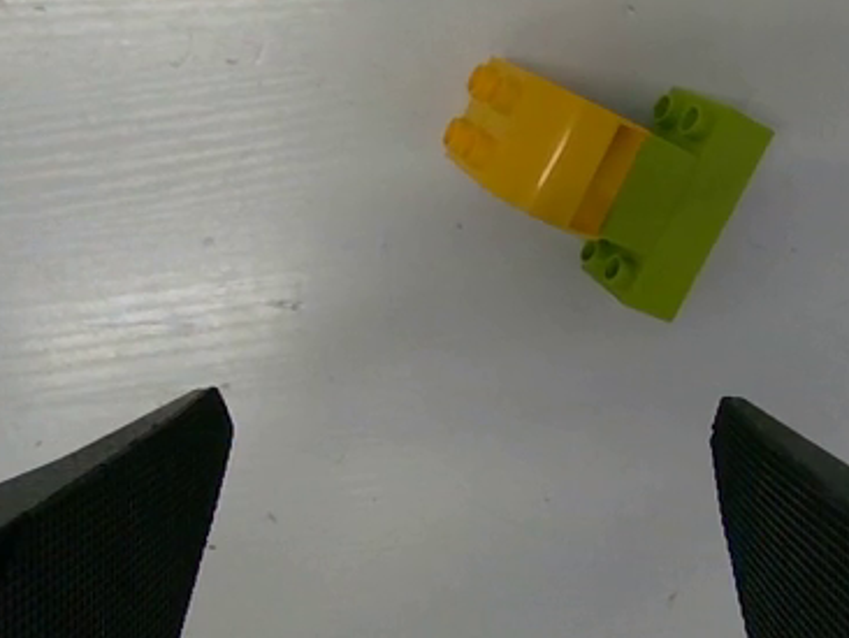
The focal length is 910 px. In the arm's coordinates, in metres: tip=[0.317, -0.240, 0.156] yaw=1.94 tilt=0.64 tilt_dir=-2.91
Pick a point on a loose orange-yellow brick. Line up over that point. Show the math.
Loose orange-yellow brick: pixel (530, 151)
Spot straight below the gripper: (441, 244)
Offset right in the picture ≈ 0.021 m
Offset up in the picture ≈ 0.034 m
Picture right, in the arm's axes = (cos(yaw), sin(yaw)) = (cos(1.94), sin(1.94)) = (-0.361, 0.933)
Picture up, in the arm's axes = (-sin(yaw), cos(yaw)) = (-0.933, -0.361)
Move = offset right × picture right + offset up × picture up = 0.021 × (-0.361, 0.933) + 0.034 × (-0.933, -0.361) = (-0.039, 0.007) m
Target = tip + move = (0.317, -0.240) + (-0.039, 0.007) = (0.278, -0.233) m
Length of the move = √((-0.039)² + 0.007²) = 0.040 m
Lined up already (within 0.02 m)? 0.040 ≥ 0.02, so no
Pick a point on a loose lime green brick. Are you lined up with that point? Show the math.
Loose lime green brick: pixel (680, 203)
Spot straight below the gripper: (441, 244)
Offset right in the picture ≈ 0.067 m
Offset up in the picture ≈ 0.018 m
Picture right, in the arm's axes = (cos(yaw), sin(yaw)) = (cos(1.94), sin(1.94)) = (-0.361, 0.933)
Picture up, in the arm's axes = (-sin(yaw), cos(yaw)) = (-0.933, -0.361)
Move = offset right × picture right + offset up × picture up = 0.067 × (-0.361, 0.933) + 0.018 × (-0.933, -0.361) = (-0.041, 0.056) m
Target = tip + move = (0.317, -0.240) + (-0.041, 0.056) = (0.276, -0.184) m
Length of the move = √((-0.041)² + 0.056²) = 0.069 m
Lined up (within 0.02 m)? 0.069 ≥ 0.02, so no
